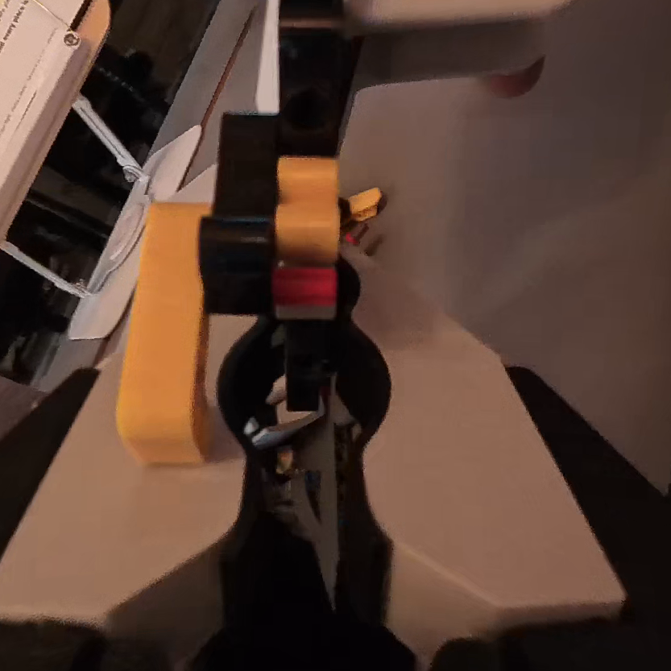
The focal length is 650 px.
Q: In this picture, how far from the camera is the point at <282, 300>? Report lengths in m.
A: 0.083 meters
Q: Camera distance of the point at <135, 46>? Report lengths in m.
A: 3.519 meters
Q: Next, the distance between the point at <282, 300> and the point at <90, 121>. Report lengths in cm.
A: 58.0 centimeters
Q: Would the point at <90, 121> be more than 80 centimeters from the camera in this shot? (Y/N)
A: N
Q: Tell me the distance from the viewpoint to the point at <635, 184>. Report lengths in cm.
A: 19.8 centimeters
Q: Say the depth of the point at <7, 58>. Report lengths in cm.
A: 50.6 centimeters
